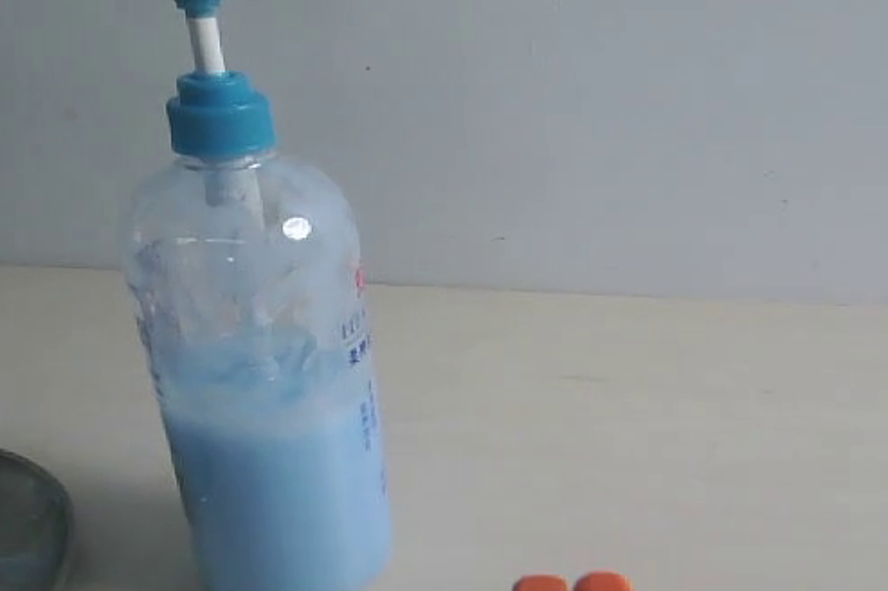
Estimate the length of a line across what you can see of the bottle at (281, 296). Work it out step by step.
Real size: about 8.5 cm
Edge pixels: (139, 332), (363, 276)
Size in pixels = sqrt((363 - 139)^2 + (332 - 276)^2) = 231 px
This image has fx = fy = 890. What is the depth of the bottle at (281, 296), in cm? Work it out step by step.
Distance = focal length * real size / size in pixels = 890 * 8.5 / 231 = 32.7 cm
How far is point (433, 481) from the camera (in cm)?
48.2
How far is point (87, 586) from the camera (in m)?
0.411
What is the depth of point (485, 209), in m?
0.677
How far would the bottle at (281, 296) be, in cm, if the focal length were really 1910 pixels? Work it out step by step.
Distance = focal length * real size / size in pixels = 1910 * 8.5 / 231 = 70.3 cm
